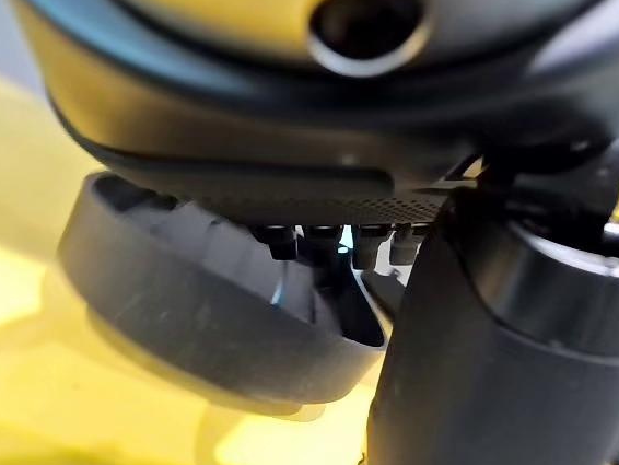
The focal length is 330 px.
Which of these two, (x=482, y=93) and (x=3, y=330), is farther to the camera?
(x=3, y=330)

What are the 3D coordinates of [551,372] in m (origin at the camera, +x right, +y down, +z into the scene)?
(0.043, 0.025, 0.054)

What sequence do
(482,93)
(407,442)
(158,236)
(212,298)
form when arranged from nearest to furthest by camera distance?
(482,93) → (407,442) → (212,298) → (158,236)

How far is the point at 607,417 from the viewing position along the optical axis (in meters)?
0.05

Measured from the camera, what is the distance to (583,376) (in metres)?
0.05

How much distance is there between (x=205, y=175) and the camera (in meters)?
0.07

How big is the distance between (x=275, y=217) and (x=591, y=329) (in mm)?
81

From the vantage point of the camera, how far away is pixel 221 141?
59 mm

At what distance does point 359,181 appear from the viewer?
6.3 cm

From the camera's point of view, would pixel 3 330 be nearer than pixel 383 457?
No

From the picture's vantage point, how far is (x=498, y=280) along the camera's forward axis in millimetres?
57

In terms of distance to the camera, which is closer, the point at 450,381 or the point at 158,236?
the point at 450,381

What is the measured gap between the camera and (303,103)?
5.2 centimetres

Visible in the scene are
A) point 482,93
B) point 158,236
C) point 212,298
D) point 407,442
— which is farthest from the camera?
point 158,236

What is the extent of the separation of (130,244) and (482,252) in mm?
115

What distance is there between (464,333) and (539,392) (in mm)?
16

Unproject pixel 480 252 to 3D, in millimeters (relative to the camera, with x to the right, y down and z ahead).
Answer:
(32, 4, 59)

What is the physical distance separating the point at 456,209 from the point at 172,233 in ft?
0.52

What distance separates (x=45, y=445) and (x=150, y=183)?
3.91 inches

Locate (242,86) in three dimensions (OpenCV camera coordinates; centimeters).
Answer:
(-1.0, -2.2, 5.4)

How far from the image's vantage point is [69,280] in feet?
0.45

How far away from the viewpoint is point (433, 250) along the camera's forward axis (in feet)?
0.22
